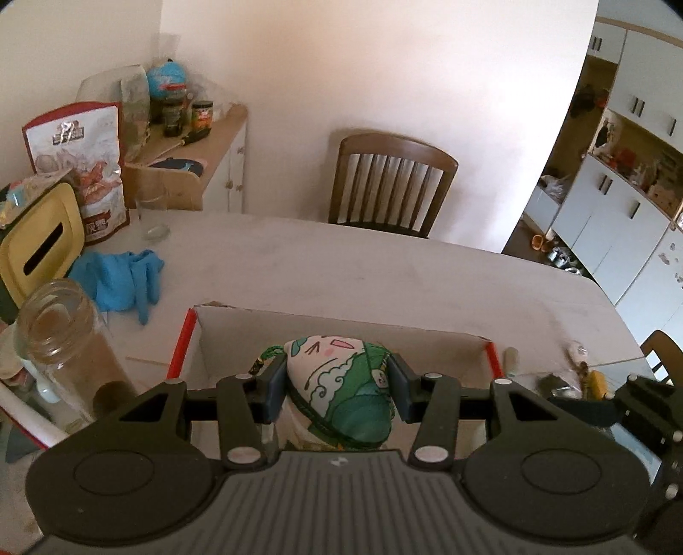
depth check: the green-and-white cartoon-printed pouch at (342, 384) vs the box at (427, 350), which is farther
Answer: box
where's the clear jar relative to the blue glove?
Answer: The clear jar is next to the blue glove, on the side nearer the camera.
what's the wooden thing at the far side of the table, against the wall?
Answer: It's a brown wooden chair with a slatted back.
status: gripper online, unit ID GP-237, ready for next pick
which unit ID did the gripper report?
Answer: The gripper reported unit ID GP-237.
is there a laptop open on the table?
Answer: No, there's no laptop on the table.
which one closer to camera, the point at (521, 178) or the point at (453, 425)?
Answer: point at (453, 425)
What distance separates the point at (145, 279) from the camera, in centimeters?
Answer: 36.1
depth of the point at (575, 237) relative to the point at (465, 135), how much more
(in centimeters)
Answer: 101.7
